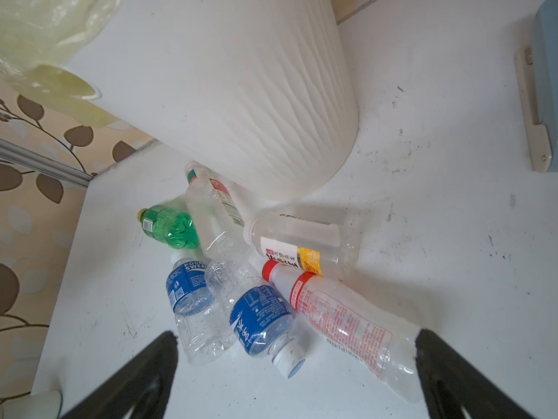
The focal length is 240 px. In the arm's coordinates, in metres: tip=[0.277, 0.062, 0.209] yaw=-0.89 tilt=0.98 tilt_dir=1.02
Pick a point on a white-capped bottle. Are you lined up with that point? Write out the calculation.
White-capped bottle: pixel (318, 247)
Where the gripper would land, going straight down: (368, 333)
Gap right in the picture ≈ -0.042 m
Gap up in the picture ≈ 0.078 m
Picture right, in the arm's axes = (cos(yaw), sin(yaw)) = (cos(-0.89), sin(-0.89)) = (0.629, -0.777)
Picture up, in the arm's axes = (-sin(yaw), cos(yaw)) = (0.777, 0.629)
Move = gap right · picture right + gap up · picture up = -0.042 · (0.629, -0.777) + 0.078 · (0.777, 0.629) = (0.034, 0.082) m
Goal = tip + move = (0.277, 0.062) + (0.034, 0.082) = (0.311, 0.144) m
Length of the move = √(0.034² + 0.082²) = 0.089 m
Lined up (within 0.02 m)? 0.089 ≥ 0.02, so no
